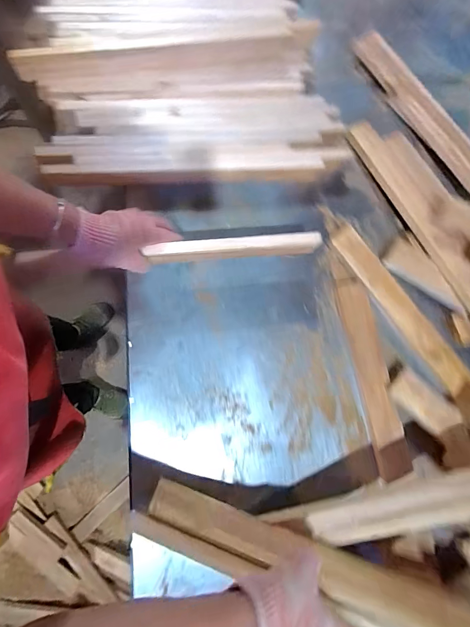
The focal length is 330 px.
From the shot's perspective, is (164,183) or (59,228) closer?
(59,228)

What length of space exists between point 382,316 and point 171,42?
2.044ft

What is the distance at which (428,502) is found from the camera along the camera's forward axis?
1.743 ft

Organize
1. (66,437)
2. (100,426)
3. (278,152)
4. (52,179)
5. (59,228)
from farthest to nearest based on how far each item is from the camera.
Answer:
(100,426) > (66,437) > (278,152) > (52,179) > (59,228)

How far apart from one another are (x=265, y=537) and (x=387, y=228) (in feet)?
1.838

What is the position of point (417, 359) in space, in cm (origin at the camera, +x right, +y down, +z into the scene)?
(30.0, 6.7, 63.4)

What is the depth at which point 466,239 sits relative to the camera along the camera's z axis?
0.626 meters

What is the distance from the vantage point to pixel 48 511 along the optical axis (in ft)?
3.959

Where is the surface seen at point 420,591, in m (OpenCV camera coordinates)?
(0.240, 0.367, 0.548)

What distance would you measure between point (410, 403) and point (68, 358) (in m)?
1.115

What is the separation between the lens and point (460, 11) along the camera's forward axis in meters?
0.761

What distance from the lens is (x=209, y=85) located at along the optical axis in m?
0.581

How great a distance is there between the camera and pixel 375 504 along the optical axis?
54.1 cm

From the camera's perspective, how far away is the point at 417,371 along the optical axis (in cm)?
62.7

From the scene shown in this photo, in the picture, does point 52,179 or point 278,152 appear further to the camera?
point 278,152

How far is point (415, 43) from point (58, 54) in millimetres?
789

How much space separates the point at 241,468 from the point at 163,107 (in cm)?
66.0

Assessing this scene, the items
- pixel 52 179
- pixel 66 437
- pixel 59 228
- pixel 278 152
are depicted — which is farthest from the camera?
pixel 66 437

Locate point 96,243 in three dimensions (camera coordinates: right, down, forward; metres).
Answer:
(-0.196, -0.100, 0.422)

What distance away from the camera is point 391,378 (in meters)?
0.621

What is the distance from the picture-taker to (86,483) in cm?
125.6

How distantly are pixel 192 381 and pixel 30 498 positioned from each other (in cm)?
105.3

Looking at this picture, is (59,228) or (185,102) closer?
(59,228)
